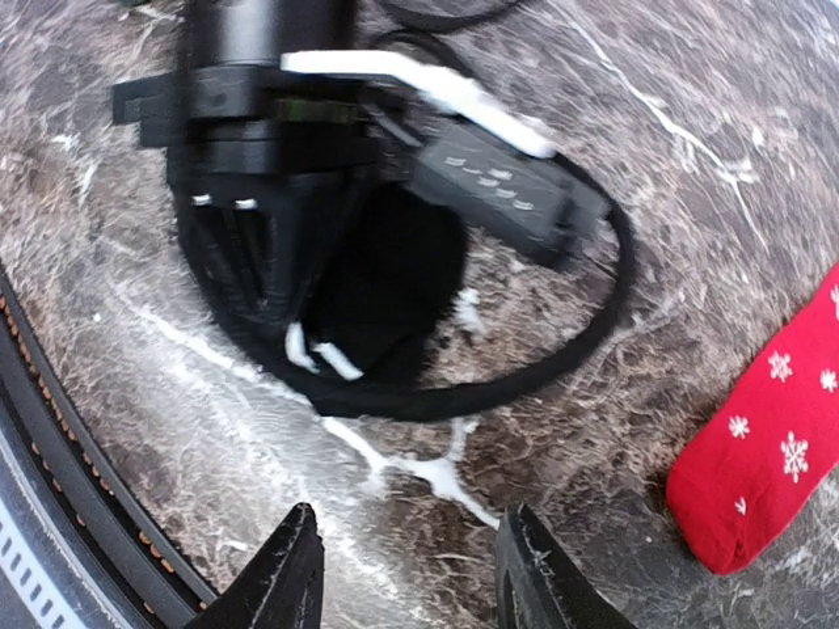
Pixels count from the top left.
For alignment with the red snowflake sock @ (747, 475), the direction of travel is right.
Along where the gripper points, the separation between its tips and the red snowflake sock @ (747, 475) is 0.049 m.
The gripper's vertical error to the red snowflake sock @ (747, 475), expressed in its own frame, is 0.048 m down.
